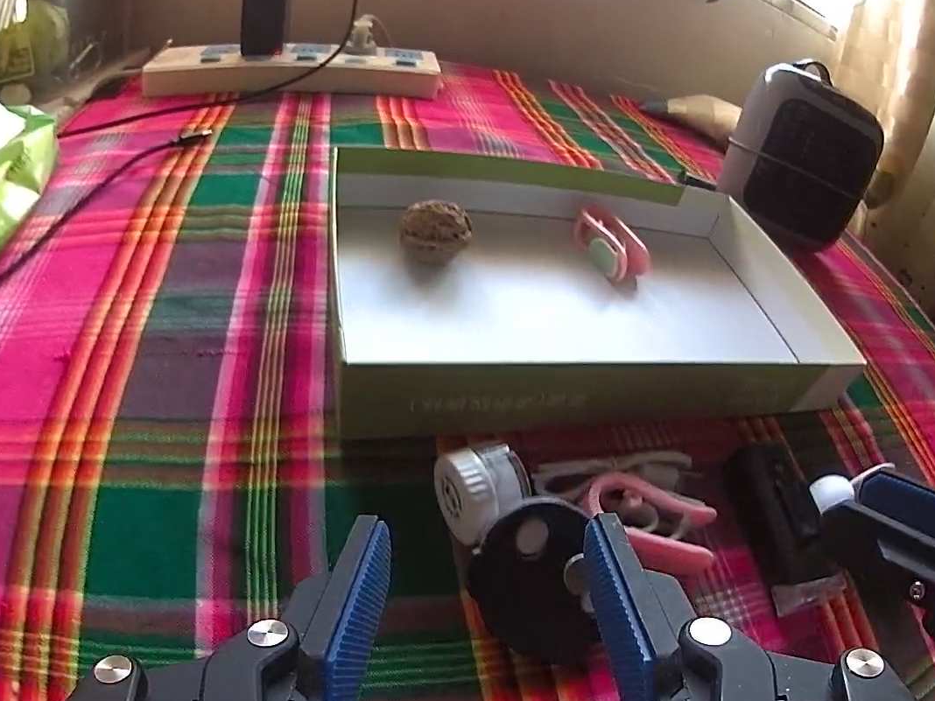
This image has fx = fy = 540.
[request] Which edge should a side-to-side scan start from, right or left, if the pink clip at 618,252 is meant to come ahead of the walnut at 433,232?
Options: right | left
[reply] right
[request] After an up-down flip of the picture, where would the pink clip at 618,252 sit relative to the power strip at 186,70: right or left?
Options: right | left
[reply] right
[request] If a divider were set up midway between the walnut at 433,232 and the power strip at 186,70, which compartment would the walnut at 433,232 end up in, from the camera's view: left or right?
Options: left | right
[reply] right
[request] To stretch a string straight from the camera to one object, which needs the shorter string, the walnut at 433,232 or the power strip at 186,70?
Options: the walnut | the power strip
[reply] the walnut
